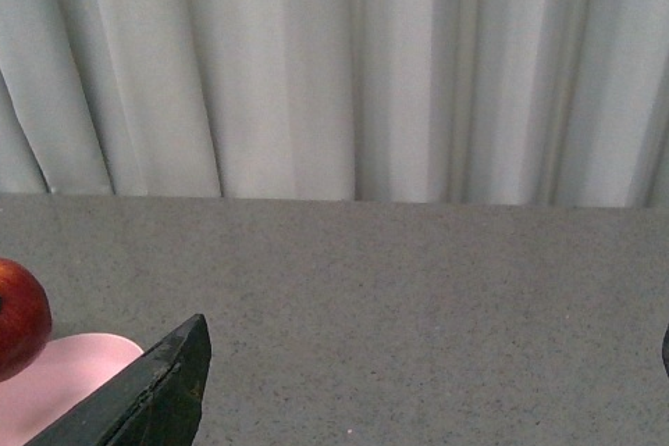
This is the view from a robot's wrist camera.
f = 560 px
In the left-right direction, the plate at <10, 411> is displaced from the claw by 28 centimeters left.
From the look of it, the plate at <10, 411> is 41 centimeters from the camera.
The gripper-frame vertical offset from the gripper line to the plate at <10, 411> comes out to 27 centimeters down.
